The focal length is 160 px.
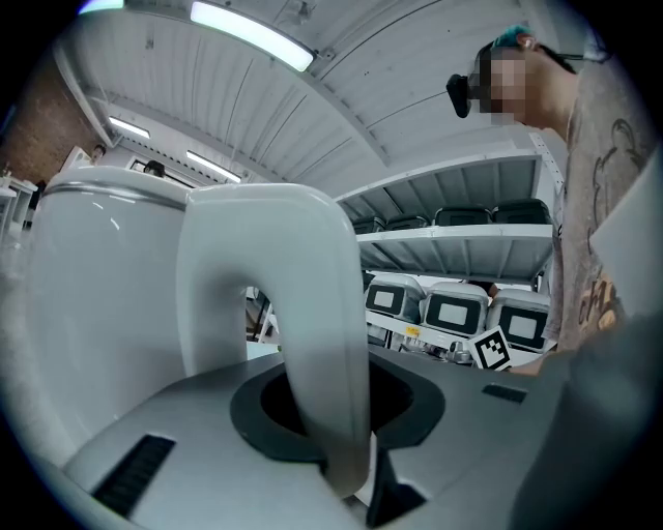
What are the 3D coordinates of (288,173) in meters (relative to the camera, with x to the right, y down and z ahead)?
(-0.815, -1.703, 2.600)

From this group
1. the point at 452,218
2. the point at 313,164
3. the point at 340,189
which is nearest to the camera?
the point at 452,218

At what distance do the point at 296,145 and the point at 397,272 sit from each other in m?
2.19

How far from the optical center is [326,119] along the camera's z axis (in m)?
1.42

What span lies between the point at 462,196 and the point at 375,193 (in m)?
0.61

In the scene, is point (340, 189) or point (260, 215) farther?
point (340, 189)

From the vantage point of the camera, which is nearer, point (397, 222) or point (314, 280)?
point (314, 280)

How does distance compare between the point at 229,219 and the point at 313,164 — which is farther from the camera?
the point at 313,164

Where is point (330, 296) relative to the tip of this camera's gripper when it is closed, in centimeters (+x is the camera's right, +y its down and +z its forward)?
(-0.9, -4.2, -5.2)

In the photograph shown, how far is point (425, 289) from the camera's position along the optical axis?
74.9 centimetres

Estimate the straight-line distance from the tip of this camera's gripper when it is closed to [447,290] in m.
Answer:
0.75

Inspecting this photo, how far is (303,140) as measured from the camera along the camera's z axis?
1.80 meters

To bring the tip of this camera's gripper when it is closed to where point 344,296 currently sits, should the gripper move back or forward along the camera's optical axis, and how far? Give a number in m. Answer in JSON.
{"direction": "back", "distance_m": 0.051}

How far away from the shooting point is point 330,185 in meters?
2.61

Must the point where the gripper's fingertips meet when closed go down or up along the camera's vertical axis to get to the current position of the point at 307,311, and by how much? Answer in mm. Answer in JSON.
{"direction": "up", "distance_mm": 36}

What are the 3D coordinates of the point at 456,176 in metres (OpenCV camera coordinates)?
(0.712, -0.511, 0.688)

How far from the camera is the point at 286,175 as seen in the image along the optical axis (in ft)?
8.73

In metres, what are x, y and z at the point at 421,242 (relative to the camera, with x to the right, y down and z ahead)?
(0.468, -0.118, 0.757)

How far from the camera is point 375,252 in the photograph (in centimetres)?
110.1

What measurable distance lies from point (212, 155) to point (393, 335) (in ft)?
15.13

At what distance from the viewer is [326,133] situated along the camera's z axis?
1.61 metres

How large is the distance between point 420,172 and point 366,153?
4.398ft

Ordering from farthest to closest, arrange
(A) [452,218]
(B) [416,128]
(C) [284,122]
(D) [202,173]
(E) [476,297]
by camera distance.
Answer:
(D) [202,173] > (C) [284,122] > (B) [416,128] > (A) [452,218] > (E) [476,297]

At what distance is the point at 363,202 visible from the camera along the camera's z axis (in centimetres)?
125.2

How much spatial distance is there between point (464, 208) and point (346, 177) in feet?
6.73

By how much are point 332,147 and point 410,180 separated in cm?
150.0

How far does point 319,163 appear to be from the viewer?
216.8 cm
